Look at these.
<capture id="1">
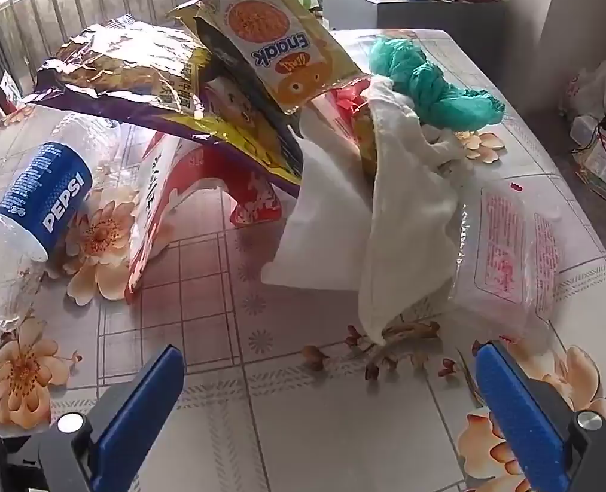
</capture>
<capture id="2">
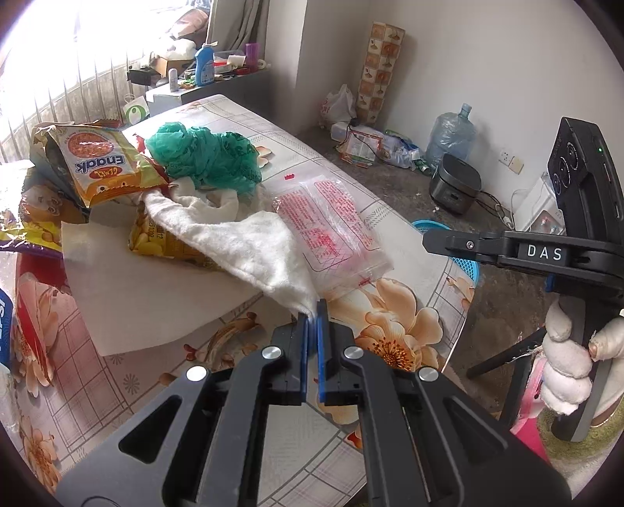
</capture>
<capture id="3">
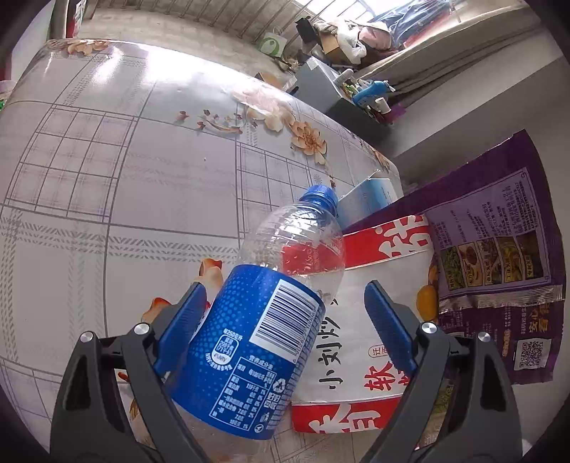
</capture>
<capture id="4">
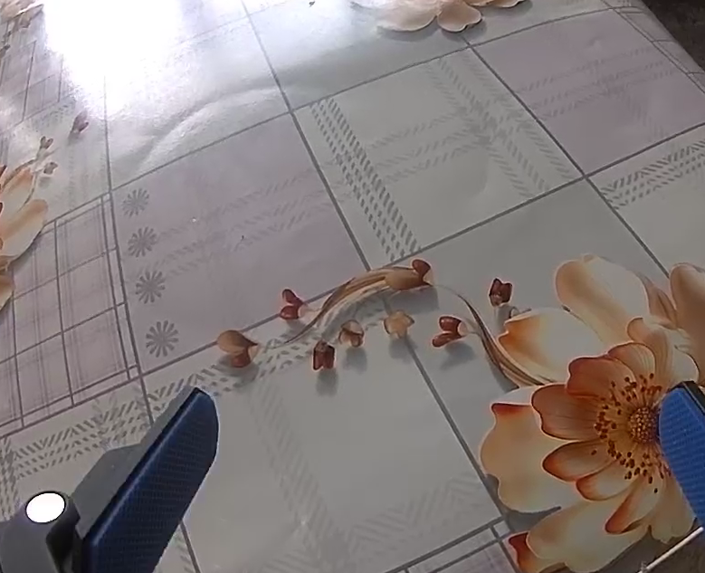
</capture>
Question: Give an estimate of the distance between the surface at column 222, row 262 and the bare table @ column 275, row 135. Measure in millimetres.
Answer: 70

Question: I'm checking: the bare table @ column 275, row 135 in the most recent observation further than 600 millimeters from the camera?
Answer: No.

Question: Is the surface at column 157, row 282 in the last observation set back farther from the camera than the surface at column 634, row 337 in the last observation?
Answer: Yes.

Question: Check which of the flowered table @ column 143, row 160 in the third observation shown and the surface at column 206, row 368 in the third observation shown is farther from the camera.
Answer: flowered table @ column 143, row 160 in the third observation shown

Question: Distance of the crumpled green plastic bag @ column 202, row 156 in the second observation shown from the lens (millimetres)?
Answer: 174

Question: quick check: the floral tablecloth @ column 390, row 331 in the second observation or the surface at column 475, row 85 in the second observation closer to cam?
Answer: floral tablecloth @ column 390, row 331 in the second observation

